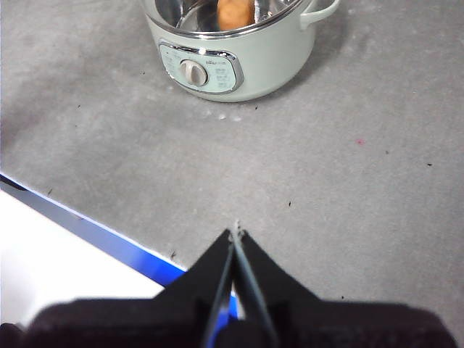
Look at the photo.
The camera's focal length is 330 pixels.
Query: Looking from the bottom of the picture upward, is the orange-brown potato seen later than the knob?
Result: Yes.
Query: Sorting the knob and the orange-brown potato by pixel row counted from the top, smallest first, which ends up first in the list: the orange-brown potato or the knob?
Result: The orange-brown potato.
